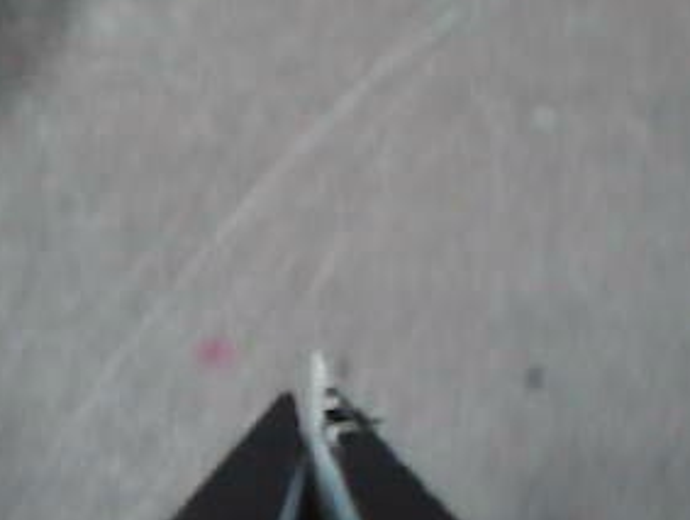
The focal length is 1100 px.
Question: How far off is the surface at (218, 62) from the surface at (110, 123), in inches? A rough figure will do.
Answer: 2 in

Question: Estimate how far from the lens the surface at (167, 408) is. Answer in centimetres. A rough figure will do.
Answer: 30 cm

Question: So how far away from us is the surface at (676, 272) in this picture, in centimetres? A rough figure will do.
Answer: 34 cm

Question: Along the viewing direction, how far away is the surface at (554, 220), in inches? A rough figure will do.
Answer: 14 in

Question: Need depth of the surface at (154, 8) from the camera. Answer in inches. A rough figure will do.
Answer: 17 in

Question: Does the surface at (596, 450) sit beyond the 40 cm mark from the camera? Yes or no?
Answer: no

